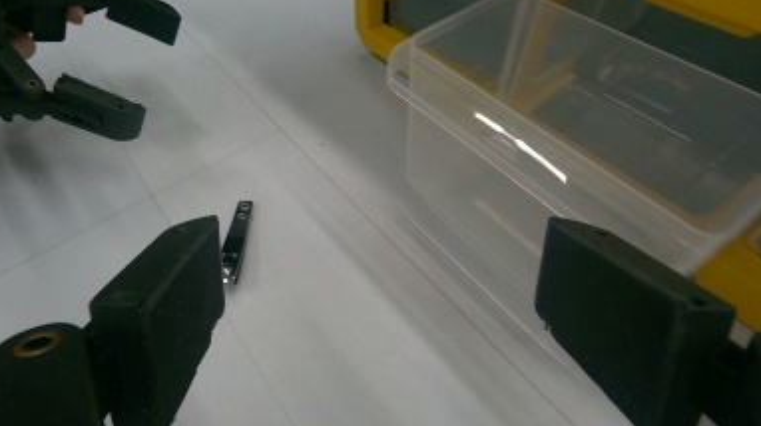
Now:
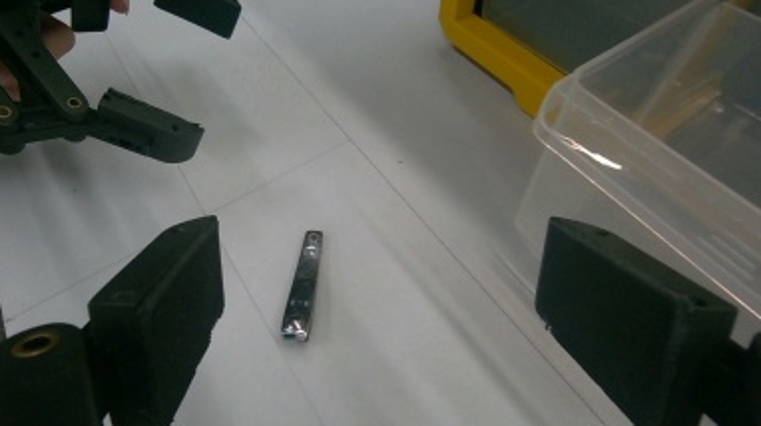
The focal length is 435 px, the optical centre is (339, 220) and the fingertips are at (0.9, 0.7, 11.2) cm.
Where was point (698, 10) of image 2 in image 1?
out of view
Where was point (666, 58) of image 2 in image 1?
[505, 41]
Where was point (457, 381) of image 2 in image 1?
[366, 313]
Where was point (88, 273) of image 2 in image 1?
[47, 247]
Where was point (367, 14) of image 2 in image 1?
[298, 30]
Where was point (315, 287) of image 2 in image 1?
[244, 243]
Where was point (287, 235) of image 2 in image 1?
[224, 206]
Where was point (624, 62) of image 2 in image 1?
[460, 37]
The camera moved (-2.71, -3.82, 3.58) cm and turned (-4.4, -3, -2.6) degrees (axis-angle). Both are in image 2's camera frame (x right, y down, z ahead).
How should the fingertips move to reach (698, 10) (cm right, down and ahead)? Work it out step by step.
Match in image 1: out of view, so can't triangulate
Depth ≈ 13.5 cm
Right of the camera = (x − centre x) × depth / focal length = (698 − 339) × 13.5 / 435 = 11.1 cm
Down from the camera = (y − centre y) × depth / focal length = (10 − 220) × 13.5 / 435 = -6.5 cm
Offset = (right, down, depth) − fingertips = (11.1, -6.5, 13.5) − (0.9, 0.7, 11.2) = (10.2, -7.2, 2.3) cm
Between the fingers? no
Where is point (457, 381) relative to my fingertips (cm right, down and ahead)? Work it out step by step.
Match in image 1: (366, 313)
Lens distortion: small
With the camera's turn undone = (366, 313) rotated by (4.4, 3, 2.6) degrees = (385, 281)
Shift in y = 281 − 381 = -100 px
Pixels from centre = 281 − 220 = 61 px
Depth = (focal length × move down − pixels from centre × move ahead) / shift = (435 × (-3.82) − 61 × 3.58) / (-100) = (-1661.7 − 218.38) / (-100) = -1880.08 / (-100) = 18.8 cm
Right of the camera = (x − centre x) × depth / focal length = (457 − 339) × 18.8 / 435 = 5.1 cm
Down from the camera = (y − centre y) × depth / focal length = (381 − 220) × 18.8 / 435 = 7.0 cm
Offset = (right, down, depth) − fingertips = (5.1, 7.0, 18.8) − (0.9, 0.7, 11.2) = (4.2, 6.3, 7.6) cm
Between the fingers? no
